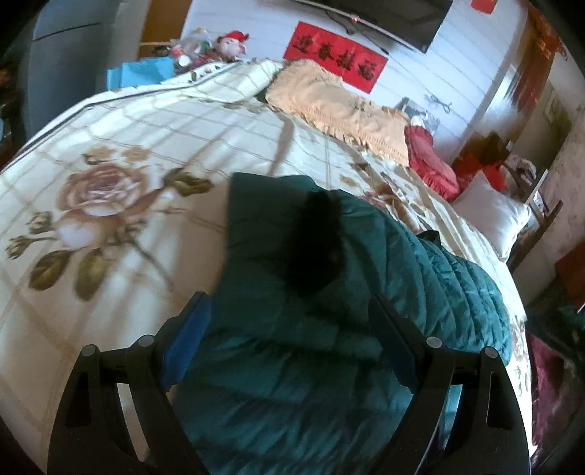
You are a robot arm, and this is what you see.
If I'm looking through this camera, how far away is the surface at (357, 157)?
507 mm
Estimate the distance between the camera and the surface at (262, 254).
176 mm
Which object lies further away from the lens, the surface at (241, 59) or the surface at (320, 354)?
the surface at (241, 59)
Who's closer to the camera, the surface at (290, 237) or the surface at (383, 55)?
the surface at (290, 237)
is the surface at (168, 223) further away than 430 mm from cam
Answer yes or no.
no
What's the as-the-crow-flies distance from the surface at (168, 223) to the surface at (383, 55)?
1188 mm
Estimate, in the real 3D scene, the distance from the surface at (241, 59) to the surface at (320, 354).
1094 mm
